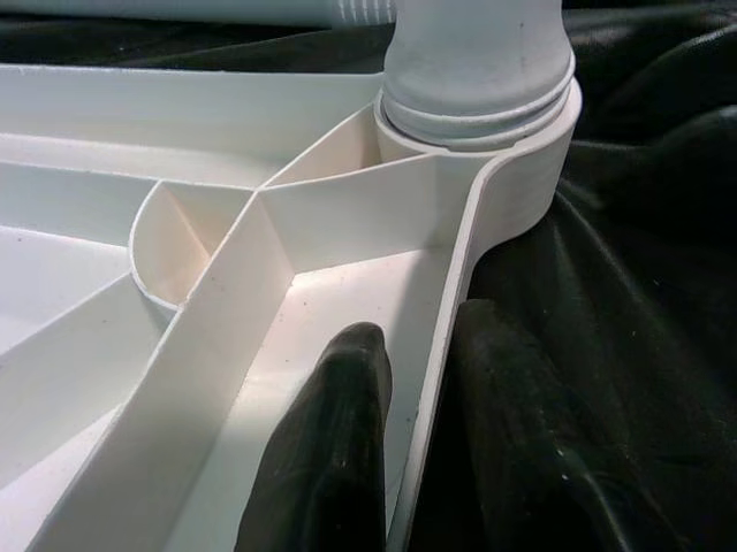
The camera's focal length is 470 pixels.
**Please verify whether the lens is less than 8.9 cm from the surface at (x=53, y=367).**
No.

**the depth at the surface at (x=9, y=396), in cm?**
11.8 cm.

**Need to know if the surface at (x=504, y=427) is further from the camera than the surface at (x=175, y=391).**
No.

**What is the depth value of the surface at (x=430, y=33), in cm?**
10.7 cm.

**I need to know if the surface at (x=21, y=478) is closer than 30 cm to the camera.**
Yes.

